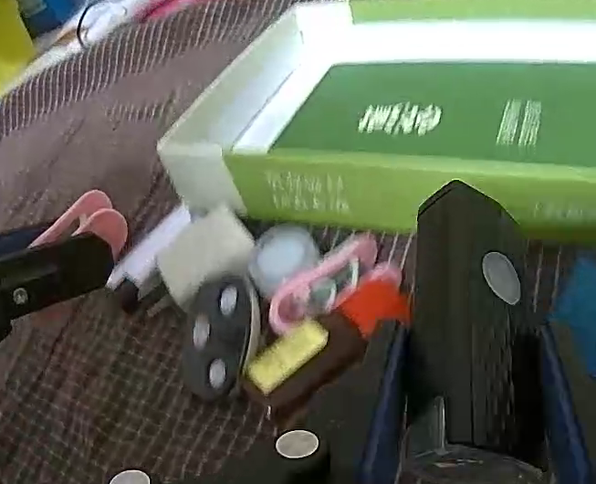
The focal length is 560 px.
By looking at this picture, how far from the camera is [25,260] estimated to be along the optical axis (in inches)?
6.09

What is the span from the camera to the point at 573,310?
15.7 cm

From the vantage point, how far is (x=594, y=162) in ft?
0.670

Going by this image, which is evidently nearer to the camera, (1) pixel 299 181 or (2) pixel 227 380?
(2) pixel 227 380

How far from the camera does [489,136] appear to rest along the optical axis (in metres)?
0.236

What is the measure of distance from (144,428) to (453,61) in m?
0.236

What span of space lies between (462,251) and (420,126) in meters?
0.152

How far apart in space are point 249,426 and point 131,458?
50 millimetres

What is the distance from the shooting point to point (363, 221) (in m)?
0.216

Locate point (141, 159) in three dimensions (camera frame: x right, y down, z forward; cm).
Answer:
(-9.6, -4.6, 32.7)

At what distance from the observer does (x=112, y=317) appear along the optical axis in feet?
0.811

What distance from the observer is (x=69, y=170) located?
35.5 centimetres

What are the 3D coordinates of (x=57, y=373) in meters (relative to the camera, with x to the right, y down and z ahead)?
(-0.113, 0.060, 0.237)

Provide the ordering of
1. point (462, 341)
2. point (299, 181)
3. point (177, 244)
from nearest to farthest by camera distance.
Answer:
1. point (462, 341)
2. point (299, 181)
3. point (177, 244)

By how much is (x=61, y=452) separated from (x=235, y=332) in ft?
0.327

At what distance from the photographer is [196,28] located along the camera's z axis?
413 millimetres

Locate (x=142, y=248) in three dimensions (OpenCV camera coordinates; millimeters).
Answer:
(-74, 4, 258)

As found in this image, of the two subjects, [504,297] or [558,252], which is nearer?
[504,297]

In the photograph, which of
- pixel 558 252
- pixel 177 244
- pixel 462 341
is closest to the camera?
pixel 462 341

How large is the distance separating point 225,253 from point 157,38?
10.41 inches

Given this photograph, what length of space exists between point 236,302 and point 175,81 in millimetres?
236

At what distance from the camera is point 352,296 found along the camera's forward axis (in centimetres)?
17.7

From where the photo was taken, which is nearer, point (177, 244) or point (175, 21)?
point (177, 244)
